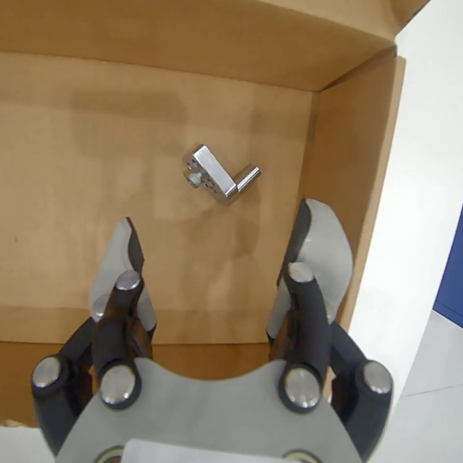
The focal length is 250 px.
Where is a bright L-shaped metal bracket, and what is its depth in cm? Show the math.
Pixel: (221, 177)
Edges: (185, 161), (248, 187)
Size in the image = sqrt((248 - 185)^2 + (187 - 161)^2) = 68 px
Actual size: about 4.5 cm
Distance = focal length * actual size / size in the image = 250 * 4.5 / 68 = 16.5 cm
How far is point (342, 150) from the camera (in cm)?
14.9
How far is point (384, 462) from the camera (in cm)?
124.1
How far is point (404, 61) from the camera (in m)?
0.115
